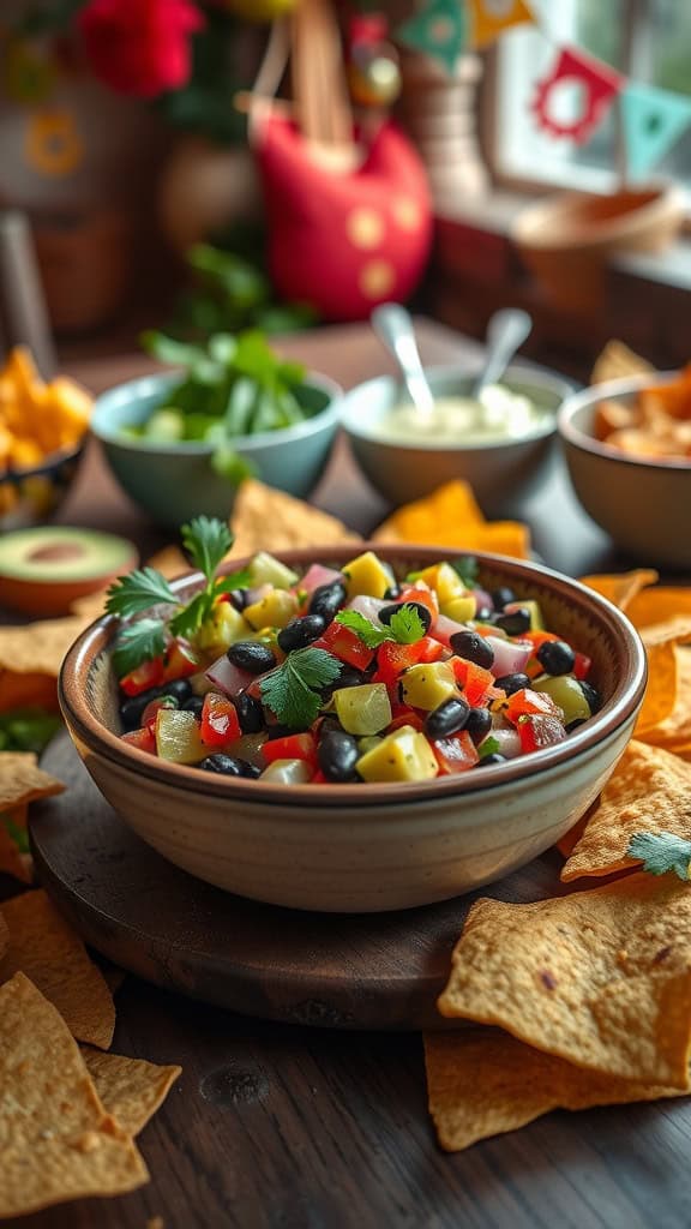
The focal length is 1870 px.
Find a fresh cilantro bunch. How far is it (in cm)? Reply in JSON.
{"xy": [158, 593], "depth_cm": 68.7}
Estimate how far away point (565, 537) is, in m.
0.95
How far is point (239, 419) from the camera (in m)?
0.97
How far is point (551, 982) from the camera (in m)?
0.58
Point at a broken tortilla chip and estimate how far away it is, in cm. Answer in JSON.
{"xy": [510, 1085], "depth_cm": 57.4}
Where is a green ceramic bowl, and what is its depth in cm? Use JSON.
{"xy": [192, 465], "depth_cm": 93.0}
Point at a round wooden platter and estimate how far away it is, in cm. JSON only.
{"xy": [245, 929], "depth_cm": 61.7}
